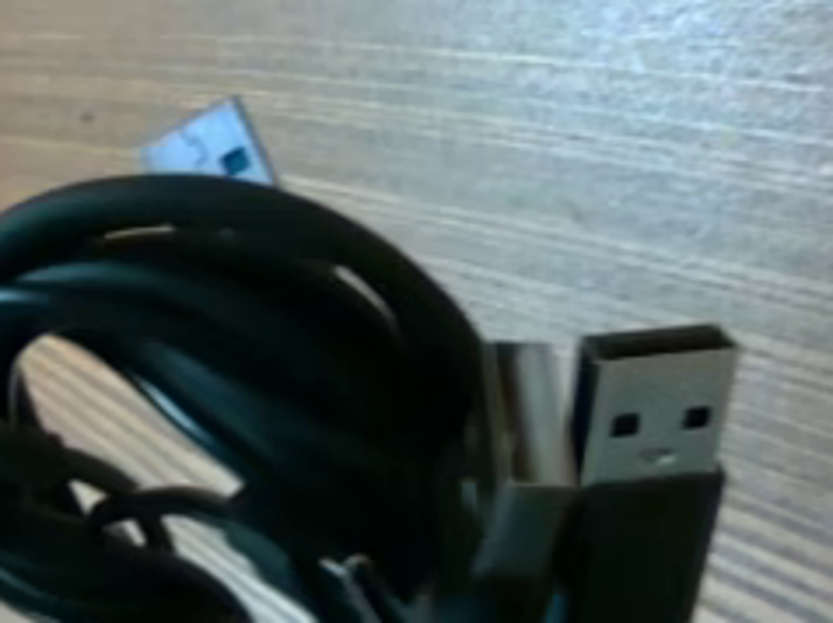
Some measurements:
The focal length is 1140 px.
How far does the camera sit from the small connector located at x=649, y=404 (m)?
It's 0.082m away.
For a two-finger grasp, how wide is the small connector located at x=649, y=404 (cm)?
I'd estimate 1.2cm.
